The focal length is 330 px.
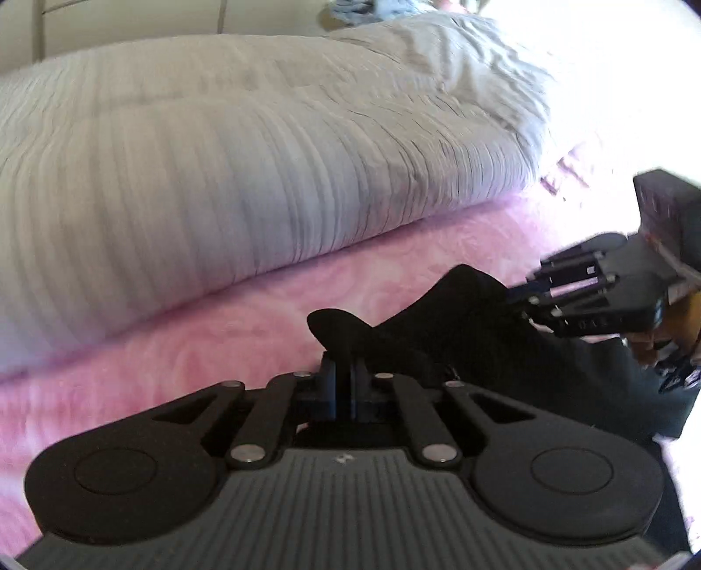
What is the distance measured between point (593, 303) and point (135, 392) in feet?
1.05

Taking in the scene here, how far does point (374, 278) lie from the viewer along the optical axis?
10.53 inches

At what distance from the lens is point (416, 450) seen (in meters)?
0.06

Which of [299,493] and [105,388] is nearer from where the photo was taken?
[299,493]

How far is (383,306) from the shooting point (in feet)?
0.83

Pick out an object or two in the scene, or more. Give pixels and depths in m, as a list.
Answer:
- bedspread (175, 373): 0.173 m
- folded quilt (219, 176): 0.176 m

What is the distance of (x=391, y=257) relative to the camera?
0.945 ft

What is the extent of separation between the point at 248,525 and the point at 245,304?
0.620 ft

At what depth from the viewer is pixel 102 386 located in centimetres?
15.0

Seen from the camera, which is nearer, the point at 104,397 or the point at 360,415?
the point at 360,415

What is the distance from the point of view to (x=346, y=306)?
0.24m

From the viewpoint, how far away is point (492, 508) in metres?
0.04

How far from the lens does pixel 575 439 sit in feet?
0.17

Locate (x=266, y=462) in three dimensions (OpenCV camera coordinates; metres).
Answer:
(-0.016, 0.035, 0.055)

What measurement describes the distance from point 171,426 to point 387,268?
0.762ft

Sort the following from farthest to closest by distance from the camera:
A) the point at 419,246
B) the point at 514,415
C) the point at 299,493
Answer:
the point at 419,246 → the point at 514,415 → the point at 299,493

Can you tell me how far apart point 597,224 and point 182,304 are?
708 millimetres

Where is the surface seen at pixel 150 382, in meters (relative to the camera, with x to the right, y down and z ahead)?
(-0.119, 0.060, 0.164)
